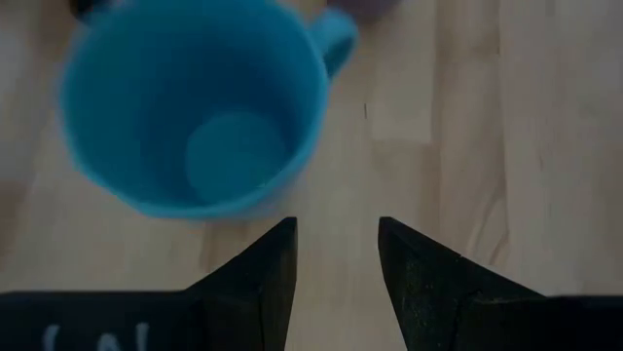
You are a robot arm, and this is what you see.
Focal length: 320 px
The blue mug near (196, 89): lateral and vertical shift needed to align the TCP?
Options: 2.8 inches right, then 1.7 inches up | 2.8 inches right, then 1.7 inches down | 2.8 inches left, then 1.7 inches down | 2.8 inches left, then 1.7 inches up
Answer: 2.8 inches left, then 1.7 inches up
